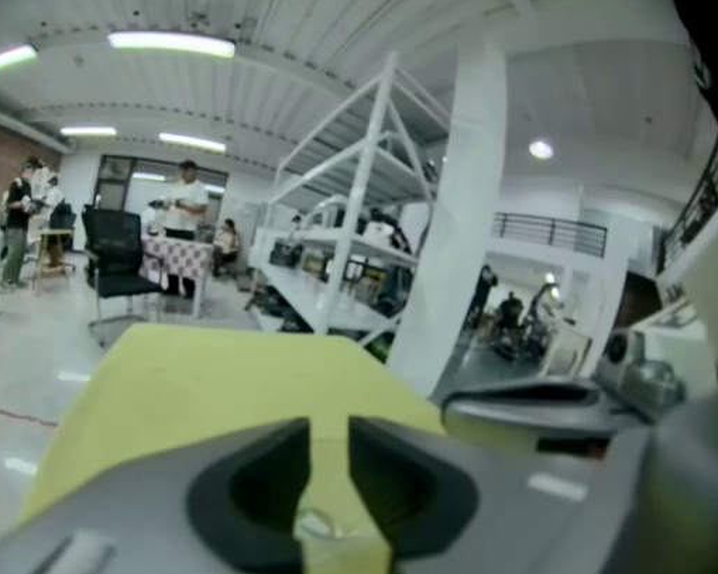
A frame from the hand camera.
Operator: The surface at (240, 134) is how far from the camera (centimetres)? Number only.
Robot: 304.4
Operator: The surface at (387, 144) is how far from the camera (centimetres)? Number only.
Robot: 105.8
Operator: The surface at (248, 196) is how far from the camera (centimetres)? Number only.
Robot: 460.7
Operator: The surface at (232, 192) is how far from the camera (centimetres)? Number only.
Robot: 439.0
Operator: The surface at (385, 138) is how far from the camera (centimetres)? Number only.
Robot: 105.1
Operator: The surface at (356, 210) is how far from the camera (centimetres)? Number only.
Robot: 85.4
